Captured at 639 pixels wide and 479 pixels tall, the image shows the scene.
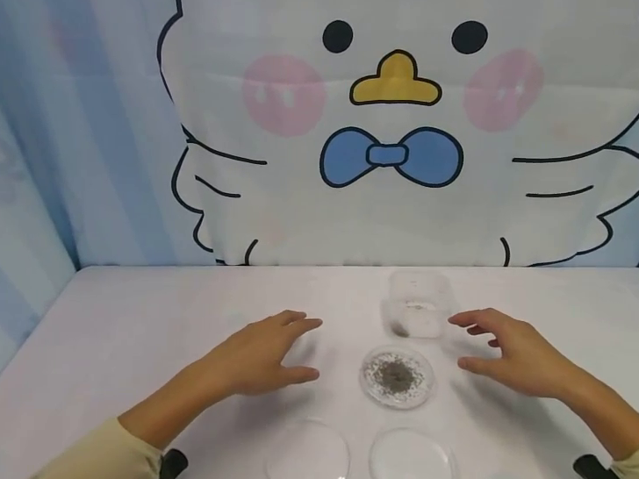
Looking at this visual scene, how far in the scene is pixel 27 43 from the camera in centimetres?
49.8

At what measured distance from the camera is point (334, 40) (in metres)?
0.511

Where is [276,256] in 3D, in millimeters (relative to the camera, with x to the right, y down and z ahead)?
(-75, 31, 742)

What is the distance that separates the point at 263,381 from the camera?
17.45 inches

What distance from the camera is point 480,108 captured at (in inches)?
22.25

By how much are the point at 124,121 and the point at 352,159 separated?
1.058 feet

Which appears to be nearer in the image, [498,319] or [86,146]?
[498,319]

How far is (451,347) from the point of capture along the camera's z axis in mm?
602

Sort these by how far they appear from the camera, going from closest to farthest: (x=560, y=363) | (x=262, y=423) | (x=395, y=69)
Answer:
(x=560, y=363) → (x=262, y=423) → (x=395, y=69)

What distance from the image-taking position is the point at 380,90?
569mm

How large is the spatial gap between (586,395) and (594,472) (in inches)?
3.68

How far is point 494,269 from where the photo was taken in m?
0.751

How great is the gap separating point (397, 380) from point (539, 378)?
0.176 m

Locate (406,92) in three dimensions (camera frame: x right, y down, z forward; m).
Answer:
(0.119, -0.222, 0.572)

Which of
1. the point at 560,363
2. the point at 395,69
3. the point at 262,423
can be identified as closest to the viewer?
the point at 560,363

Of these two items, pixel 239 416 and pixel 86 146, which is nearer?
pixel 239 416

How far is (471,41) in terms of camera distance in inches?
20.20

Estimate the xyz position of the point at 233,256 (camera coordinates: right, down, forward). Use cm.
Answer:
(-14.9, 3.1, 74.0)

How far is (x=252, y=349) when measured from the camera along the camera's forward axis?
0.465m

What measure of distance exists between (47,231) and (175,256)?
0.655ft

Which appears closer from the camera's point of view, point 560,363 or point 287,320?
point 560,363

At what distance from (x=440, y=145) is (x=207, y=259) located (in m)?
0.431

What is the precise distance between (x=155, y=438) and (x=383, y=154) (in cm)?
48.4
